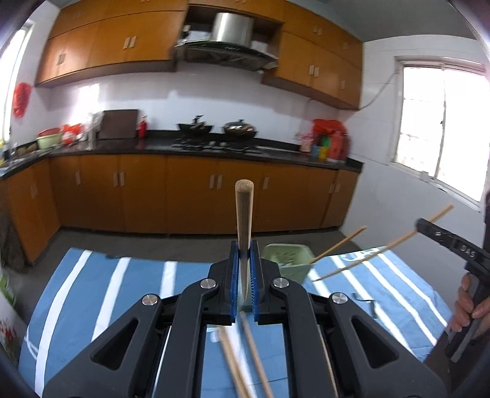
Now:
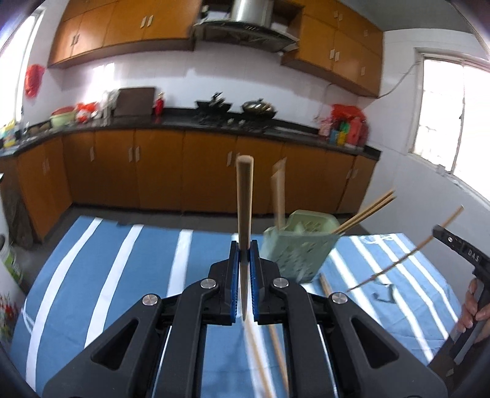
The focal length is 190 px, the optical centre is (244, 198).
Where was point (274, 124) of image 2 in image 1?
[256, 143]
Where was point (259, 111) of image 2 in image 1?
[239, 132]
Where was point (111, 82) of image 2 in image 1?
[96, 103]
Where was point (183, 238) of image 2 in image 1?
[169, 268]
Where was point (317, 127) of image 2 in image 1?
[298, 144]
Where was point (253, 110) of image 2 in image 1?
[234, 131]
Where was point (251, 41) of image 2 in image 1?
[231, 61]
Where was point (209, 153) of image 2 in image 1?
[192, 176]
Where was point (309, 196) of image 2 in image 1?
[293, 213]
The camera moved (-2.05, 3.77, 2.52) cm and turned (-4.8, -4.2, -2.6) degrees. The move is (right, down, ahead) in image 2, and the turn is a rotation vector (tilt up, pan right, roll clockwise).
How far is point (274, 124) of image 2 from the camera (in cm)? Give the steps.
Match in image 1: (256, 143)
Lens distortion: too large to triangulate
Depth by eye ≈ 185.1 cm
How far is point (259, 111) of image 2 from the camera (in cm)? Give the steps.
Match in image 1: (239, 132)
Lens distortion: too large to triangulate
Depth by eye ≈ 142.1 cm
